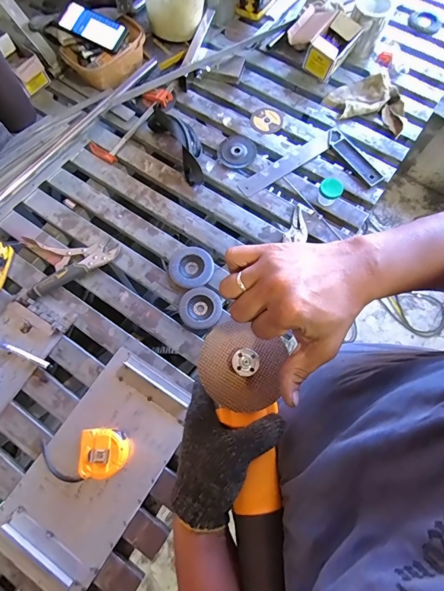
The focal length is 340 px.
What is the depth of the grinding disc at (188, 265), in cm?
73.2
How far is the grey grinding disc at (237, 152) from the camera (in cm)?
83.4
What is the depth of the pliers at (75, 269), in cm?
72.6
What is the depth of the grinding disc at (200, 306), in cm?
70.4
